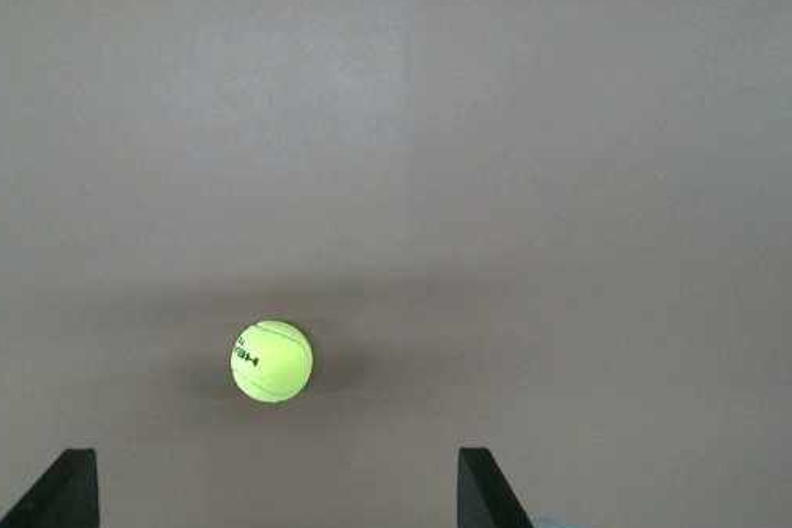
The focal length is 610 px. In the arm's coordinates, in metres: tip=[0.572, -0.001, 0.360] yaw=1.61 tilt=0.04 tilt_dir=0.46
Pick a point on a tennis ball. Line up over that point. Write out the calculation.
Tennis ball: pixel (272, 356)
Going straight down, the gripper lands at: (298, 246)
Error right in the image ≈ -0.021 m
Error up in the image ≈ -0.076 m
Image right, in the arm's axes = (cos(yaw), sin(yaw)) = (cos(1.61), sin(1.61)) = (-0.039, 0.999)
Image up, in the arm's axes = (-sin(yaw), cos(yaw)) = (-0.999, -0.039)
Move = error right × image right + error up × image up = -0.021 × (-0.039, 0.999) + (-0.076) × (-0.999, -0.039) = (0.077, -0.018) m
Goal = tip + move = (0.572, -0.001) + (0.077, -0.018) = (0.649, -0.019) m
Distance to move = √(0.077² + (-0.018)²) = 0.079 m
Already lined up (within 0.02 m)? 0.079 ≥ 0.02, so no
